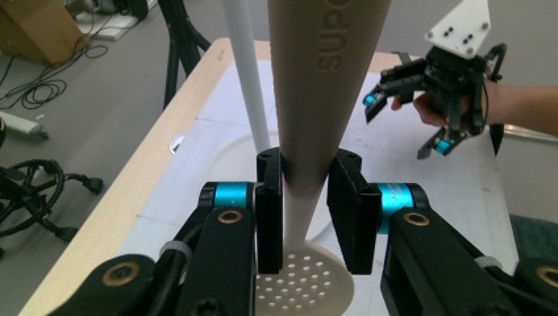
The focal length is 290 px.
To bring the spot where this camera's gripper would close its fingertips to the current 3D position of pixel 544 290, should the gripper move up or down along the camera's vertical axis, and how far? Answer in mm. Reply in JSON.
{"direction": "down", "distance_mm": 17}

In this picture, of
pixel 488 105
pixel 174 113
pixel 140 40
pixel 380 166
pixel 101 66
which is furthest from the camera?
pixel 140 40

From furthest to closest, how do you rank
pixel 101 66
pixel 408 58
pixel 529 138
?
pixel 101 66
pixel 529 138
pixel 408 58

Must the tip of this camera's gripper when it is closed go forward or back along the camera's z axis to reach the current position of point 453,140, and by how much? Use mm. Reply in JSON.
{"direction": "forward", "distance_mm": 202}

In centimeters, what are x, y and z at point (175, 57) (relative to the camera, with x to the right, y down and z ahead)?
(-48.2, -46.9, 132.6)

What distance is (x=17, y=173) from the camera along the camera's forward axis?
0.921 m

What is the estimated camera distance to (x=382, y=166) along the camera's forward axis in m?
0.443

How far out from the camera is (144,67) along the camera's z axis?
5.528 feet

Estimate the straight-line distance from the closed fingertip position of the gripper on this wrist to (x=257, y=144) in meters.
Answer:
0.233

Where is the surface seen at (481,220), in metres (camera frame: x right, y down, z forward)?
(0.273, 0.085, 0.384)

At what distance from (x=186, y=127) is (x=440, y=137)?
418mm

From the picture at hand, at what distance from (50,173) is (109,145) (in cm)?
25.3

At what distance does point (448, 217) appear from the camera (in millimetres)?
388

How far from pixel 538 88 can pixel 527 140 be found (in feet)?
3.673

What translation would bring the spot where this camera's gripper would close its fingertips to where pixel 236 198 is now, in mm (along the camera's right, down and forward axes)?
(-22, 4, -32)

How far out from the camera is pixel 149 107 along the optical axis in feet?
4.852

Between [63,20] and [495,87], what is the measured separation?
2.175 meters

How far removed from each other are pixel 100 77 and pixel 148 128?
1.918ft

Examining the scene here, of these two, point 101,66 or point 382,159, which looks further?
point 101,66

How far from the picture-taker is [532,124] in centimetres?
38.5

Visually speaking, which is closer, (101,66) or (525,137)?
(525,137)

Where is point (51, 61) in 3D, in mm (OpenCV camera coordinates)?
(-1362, -580, 1698)

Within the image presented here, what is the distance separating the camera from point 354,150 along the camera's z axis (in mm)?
464

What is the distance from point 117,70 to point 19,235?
39.77 inches

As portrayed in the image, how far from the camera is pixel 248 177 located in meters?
0.431

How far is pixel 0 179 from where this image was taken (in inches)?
37.42

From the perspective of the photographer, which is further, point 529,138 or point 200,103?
point 529,138
